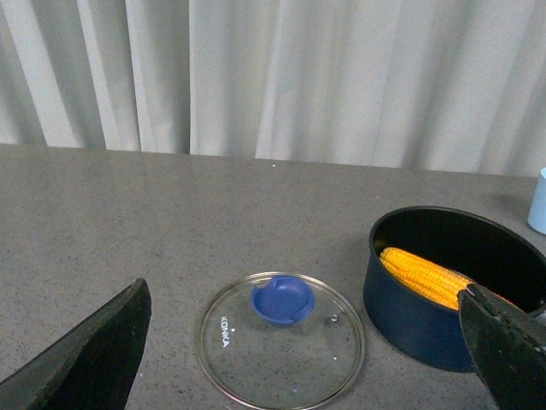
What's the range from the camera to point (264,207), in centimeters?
Point (264,207) sits about 60.1 centimeters away.
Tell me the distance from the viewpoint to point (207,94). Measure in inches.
26.7 inches or so.
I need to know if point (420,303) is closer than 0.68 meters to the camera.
yes
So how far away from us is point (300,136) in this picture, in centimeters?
About 73.7 centimeters from the camera.
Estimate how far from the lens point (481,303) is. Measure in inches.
About 3.5 inches.
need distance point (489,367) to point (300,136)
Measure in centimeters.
Looks like 67.1 centimeters.
